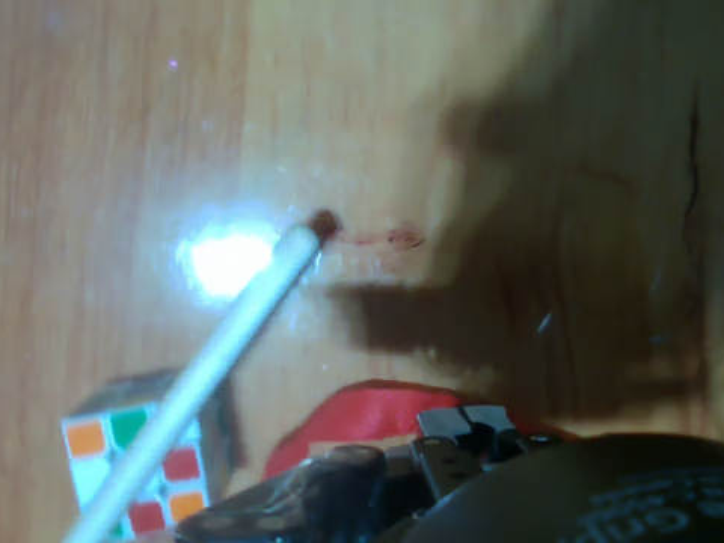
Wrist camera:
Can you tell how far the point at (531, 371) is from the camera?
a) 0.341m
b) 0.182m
a)
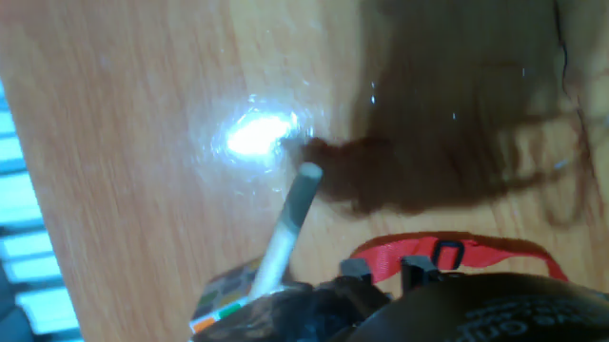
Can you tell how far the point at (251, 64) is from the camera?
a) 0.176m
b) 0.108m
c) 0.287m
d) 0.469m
c)
